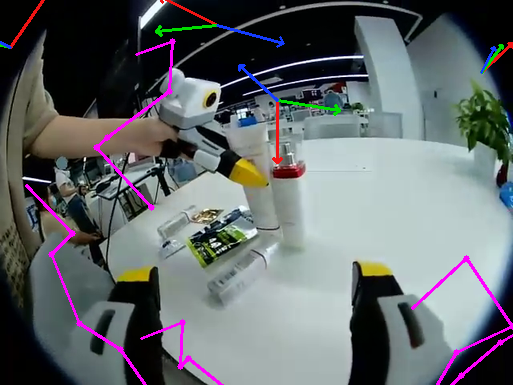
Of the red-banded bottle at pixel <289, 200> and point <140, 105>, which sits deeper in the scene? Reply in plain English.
Point <140, 105> lies farther out.
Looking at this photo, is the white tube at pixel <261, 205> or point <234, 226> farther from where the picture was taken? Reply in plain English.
Point <234, 226>.
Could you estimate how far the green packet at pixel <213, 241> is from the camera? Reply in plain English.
I'd estimate 0.307 meters.
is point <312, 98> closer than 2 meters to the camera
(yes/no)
No
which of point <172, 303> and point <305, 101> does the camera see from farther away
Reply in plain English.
My answer is point <305, 101>.
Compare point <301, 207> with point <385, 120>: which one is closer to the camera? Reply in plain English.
Point <301, 207> is closer to the camera.
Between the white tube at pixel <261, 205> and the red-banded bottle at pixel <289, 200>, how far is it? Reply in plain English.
I get 0.047 meters.
